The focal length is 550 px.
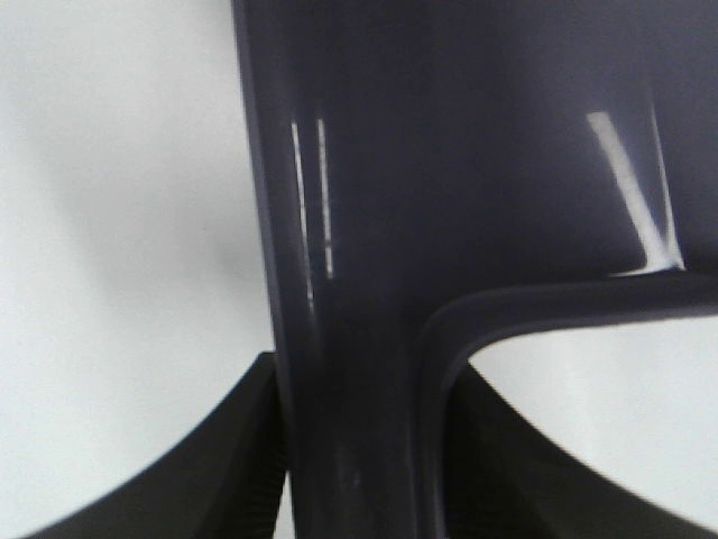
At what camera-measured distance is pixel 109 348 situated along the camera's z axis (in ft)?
0.58

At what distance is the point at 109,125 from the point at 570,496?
14.0 centimetres

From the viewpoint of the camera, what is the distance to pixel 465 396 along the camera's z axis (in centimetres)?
9.5

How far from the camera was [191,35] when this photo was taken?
144mm

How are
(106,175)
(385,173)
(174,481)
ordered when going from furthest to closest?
(106,175) → (385,173) → (174,481)

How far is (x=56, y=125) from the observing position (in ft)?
0.50

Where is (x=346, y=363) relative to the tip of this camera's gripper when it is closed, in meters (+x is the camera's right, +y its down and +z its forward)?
(-0.002, -0.005, 0.005)

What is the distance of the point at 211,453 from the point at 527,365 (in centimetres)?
12.9

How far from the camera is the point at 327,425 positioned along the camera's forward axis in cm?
12.6

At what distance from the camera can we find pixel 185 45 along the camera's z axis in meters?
0.14

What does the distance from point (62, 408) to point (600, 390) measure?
0.584ft

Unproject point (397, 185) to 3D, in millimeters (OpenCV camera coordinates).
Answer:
(9, -13, 121)

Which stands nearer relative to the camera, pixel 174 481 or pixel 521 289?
pixel 174 481

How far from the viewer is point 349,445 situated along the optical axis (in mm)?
128

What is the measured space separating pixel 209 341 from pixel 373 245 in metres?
0.08

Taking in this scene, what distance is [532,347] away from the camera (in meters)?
0.18

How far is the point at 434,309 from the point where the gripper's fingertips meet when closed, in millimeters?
25

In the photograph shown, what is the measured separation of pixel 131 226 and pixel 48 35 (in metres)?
0.05

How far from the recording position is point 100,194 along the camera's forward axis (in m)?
0.16

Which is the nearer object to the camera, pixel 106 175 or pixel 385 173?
pixel 385 173

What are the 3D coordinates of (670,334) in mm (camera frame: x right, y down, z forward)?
(101, 29, 179)

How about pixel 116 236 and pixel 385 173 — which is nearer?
pixel 385 173

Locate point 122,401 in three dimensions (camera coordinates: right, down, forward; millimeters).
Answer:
(-77, 51, 183)

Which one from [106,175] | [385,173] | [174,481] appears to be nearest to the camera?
[174,481]

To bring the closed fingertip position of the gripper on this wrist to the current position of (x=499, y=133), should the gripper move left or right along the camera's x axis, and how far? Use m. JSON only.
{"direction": "right", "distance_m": 0.031}

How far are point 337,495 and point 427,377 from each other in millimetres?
35

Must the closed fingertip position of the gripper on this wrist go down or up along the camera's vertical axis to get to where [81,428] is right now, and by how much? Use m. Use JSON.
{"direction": "down", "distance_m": 0.029}
